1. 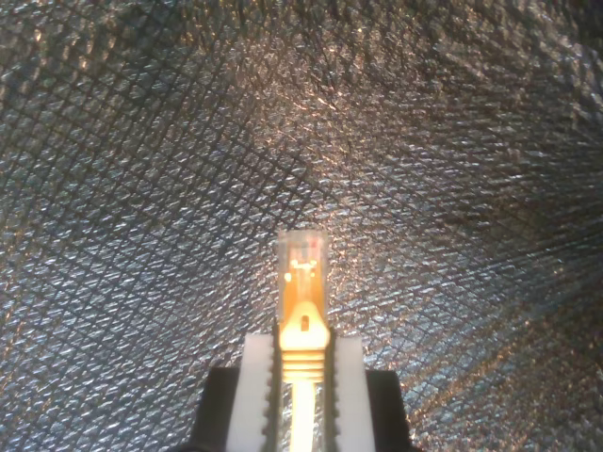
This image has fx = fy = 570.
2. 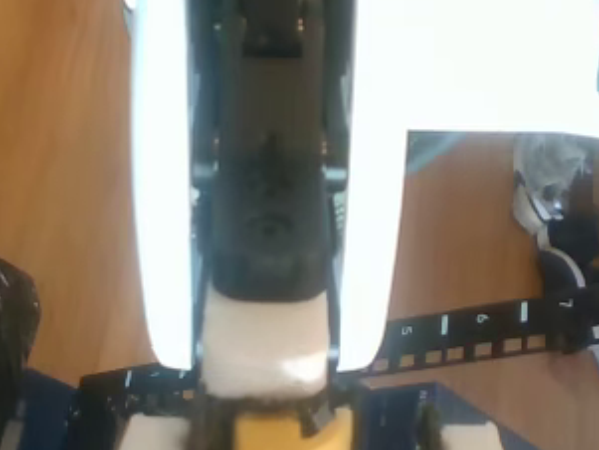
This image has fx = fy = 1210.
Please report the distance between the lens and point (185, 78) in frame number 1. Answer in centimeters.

32.3

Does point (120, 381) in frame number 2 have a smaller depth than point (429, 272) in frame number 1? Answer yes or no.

no

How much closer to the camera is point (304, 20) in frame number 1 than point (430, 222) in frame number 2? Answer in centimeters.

254.5

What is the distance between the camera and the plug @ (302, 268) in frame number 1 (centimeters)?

13.2

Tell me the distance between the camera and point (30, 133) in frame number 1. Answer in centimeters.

32.1

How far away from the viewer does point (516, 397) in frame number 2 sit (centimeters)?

306.5

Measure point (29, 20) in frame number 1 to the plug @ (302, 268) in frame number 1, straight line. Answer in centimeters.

25.9

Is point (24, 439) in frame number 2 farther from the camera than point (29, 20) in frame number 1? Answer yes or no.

yes

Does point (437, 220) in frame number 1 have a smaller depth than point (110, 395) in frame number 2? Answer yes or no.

yes

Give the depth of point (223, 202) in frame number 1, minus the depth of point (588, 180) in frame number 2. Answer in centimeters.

-299.1

